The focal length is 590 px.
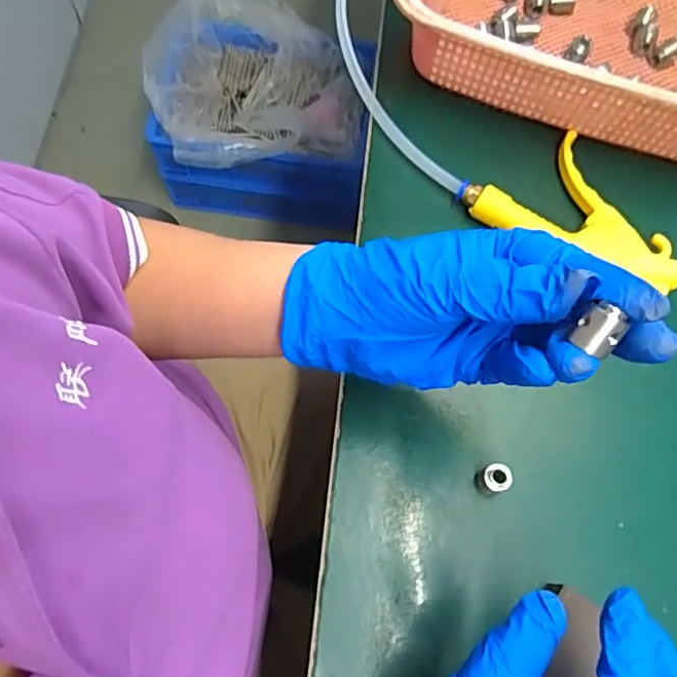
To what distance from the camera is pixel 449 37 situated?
394 mm

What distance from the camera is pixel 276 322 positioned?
299mm

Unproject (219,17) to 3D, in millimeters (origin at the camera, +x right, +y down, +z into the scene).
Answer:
(-237, -628, 1193)

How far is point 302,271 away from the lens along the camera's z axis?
28.4cm

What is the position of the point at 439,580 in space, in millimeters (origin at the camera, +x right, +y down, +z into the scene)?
(55, 134, 323)

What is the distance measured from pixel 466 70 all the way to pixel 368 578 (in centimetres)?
33.6

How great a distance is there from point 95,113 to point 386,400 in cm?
136.6

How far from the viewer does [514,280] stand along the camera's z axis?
0.746 feet

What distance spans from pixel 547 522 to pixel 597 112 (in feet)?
0.888

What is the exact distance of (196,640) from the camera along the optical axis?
0.844ft

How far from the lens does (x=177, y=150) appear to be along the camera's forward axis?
106.9 centimetres

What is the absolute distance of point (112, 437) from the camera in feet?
0.783

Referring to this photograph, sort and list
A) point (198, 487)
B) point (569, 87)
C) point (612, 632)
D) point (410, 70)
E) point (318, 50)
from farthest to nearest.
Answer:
point (318, 50) → point (410, 70) → point (569, 87) → point (198, 487) → point (612, 632)

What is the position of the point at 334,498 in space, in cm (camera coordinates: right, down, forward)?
(-0.3, 9.3, 33.8)

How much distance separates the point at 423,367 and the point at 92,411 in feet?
0.476

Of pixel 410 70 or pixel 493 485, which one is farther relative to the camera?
pixel 410 70

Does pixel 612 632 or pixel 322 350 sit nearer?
pixel 612 632

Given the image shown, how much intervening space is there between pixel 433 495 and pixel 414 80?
0.305 metres

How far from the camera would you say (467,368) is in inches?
10.58

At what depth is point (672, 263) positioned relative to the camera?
39.8 cm

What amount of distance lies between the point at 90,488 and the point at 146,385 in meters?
0.052

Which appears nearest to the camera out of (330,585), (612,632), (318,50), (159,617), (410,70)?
(612,632)

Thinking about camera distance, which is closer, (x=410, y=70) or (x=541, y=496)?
(x=541, y=496)
